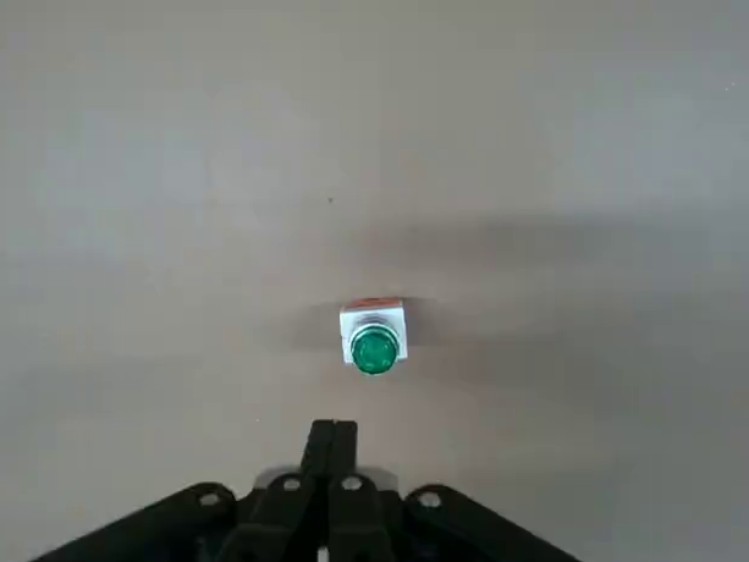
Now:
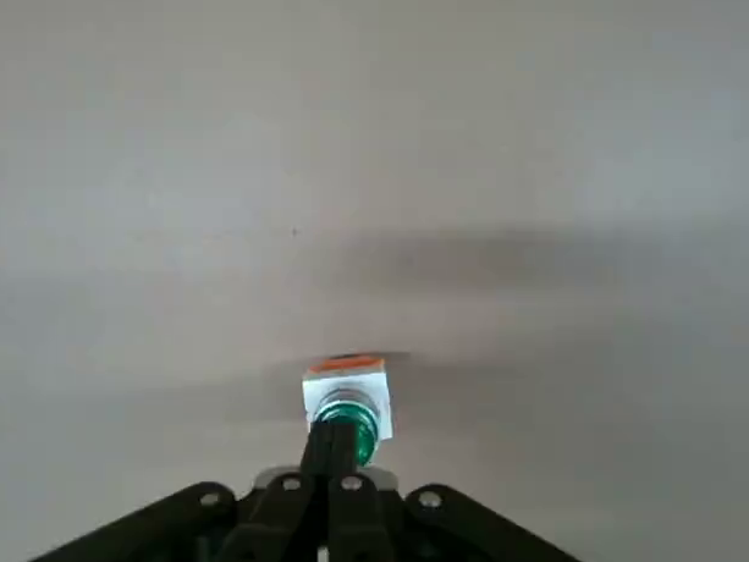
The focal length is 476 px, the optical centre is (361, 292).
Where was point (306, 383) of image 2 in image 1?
[342, 314]
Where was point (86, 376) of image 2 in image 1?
[160, 313]
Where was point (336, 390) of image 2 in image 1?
[367, 319]
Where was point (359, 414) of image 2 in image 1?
[385, 334]
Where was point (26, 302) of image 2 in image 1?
[113, 251]
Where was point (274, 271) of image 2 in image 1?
[314, 230]
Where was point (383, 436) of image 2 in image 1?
[401, 355]
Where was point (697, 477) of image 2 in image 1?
[648, 403]
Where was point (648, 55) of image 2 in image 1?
[620, 59]
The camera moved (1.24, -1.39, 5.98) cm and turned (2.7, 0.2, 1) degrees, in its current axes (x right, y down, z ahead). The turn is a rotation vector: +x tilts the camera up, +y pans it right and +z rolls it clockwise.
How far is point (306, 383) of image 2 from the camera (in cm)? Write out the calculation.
In image 1: (342, 314)
Lens distortion: small
Corrected for the turn = (342, 314) rotated by (-2.7, -0.2, -1) degrees = (341, 337)
Shift in y = 337 - 383 = -46 px
Pixels from centre = 337 - 292 = 45 px
Depth = (focal length × move down - pixels from centre × move ahead) / shift = (476 × (-1.39) - 45 × 5.98) / (-46) = (-661.64 - 269.1) / (-46) = -930.74 / (-46) = 20.2 cm
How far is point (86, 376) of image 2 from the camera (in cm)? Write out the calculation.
In image 1: (160, 313)
Lens distortion: small
Corrected for the turn = (160, 313) rotated by (-2.7, -0.2, -1) degrees = (158, 339)
Shift in x = 158 - 86 = 72 px
Pixels from centre = 158 - 361 = -203 px
Depth = (focal length × move right - pixels from centre × move ahead) / shift = (476 × 1.24 - (-203) × 5.98) / 72 = (590.24 - (-1213.94)) / 72 = 1804.18 / 72 = 25.1 cm
